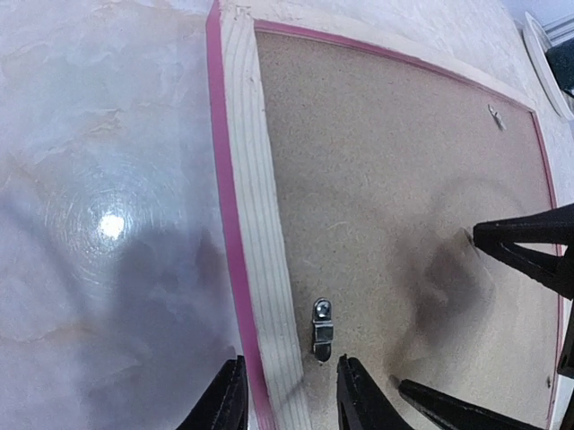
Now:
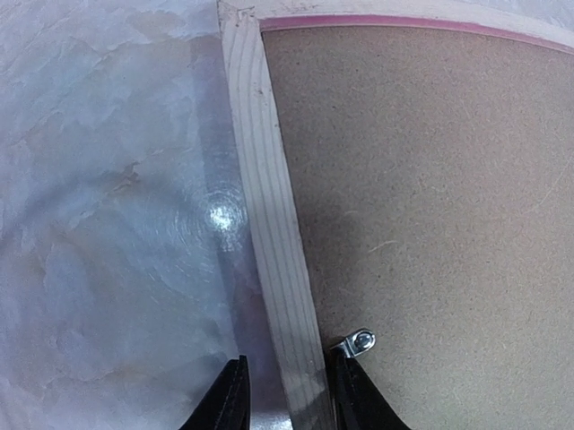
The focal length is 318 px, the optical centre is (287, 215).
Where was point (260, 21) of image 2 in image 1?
[254, 21]
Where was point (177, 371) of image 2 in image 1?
[129, 330]
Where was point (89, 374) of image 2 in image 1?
[26, 332]
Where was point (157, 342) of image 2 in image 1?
[112, 296]
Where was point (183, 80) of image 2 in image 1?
[178, 47]
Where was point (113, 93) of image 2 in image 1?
[107, 41]
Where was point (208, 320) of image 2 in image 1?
[170, 275]
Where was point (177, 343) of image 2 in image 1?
[133, 298]
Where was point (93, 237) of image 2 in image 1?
[58, 176]
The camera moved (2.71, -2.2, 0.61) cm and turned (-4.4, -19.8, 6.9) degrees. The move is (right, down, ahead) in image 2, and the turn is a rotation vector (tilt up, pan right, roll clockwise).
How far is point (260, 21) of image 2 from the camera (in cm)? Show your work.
Same point in image 1: (254, 21)
Lens distortion: too large to triangulate
Depth ~ 11.3 cm
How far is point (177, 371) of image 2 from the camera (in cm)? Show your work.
Same point in image 1: (129, 330)
Lens distortion: too large to triangulate
Depth ~ 10.2 cm
